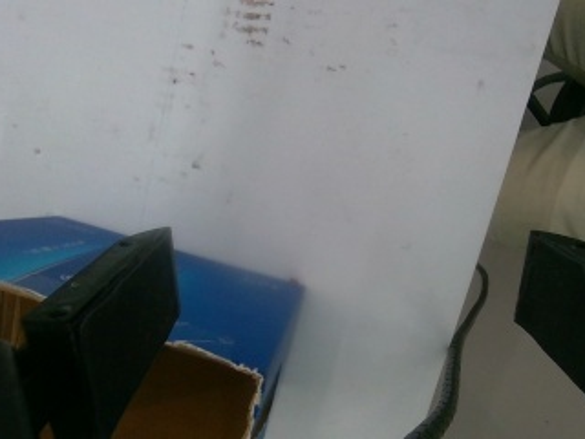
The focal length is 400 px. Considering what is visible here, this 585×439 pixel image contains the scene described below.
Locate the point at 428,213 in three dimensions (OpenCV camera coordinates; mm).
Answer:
(115, -5, 330)

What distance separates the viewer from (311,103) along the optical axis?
336 mm

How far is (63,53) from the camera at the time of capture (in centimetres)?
36.7

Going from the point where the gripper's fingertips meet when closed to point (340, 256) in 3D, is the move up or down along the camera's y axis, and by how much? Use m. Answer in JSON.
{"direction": "down", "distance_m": 0.025}

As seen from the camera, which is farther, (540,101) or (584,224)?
(540,101)

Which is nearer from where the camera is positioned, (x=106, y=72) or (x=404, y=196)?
(x=404, y=196)

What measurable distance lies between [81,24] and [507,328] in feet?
3.316

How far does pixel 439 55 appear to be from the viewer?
0.318m

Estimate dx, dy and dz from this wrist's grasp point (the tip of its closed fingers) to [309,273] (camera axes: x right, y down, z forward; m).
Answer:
(0.002, 0.040, 0.236)

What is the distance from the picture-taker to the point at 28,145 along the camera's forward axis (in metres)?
0.380

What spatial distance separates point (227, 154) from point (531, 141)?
1.165 ft

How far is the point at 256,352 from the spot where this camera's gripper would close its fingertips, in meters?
0.123

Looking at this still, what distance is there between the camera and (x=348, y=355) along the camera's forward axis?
0.351 meters

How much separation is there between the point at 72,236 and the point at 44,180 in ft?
0.313

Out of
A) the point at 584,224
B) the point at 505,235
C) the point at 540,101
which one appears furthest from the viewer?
the point at 540,101

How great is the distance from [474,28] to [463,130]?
0.268 ft

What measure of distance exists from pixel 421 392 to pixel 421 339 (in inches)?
1.92

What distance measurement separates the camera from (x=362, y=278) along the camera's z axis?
1.125 feet

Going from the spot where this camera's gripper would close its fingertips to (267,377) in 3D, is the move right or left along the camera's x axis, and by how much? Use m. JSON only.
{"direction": "left", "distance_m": 0.026}

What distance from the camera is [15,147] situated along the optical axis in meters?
0.383

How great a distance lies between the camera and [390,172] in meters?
0.332

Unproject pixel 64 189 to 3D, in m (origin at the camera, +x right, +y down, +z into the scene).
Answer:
(-0.213, -0.028, 0.379)

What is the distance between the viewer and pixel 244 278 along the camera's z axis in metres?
0.330

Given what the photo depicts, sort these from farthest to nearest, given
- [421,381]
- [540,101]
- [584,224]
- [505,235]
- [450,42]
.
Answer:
1. [540,101]
2. [505,235]
3. [584,224]
4. [421,381]
5. [450,42]

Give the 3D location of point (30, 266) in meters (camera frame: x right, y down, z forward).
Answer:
(-0.160, 0.028, 0.246)

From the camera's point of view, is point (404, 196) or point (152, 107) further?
point (152, 107)

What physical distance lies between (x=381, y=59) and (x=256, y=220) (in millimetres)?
171
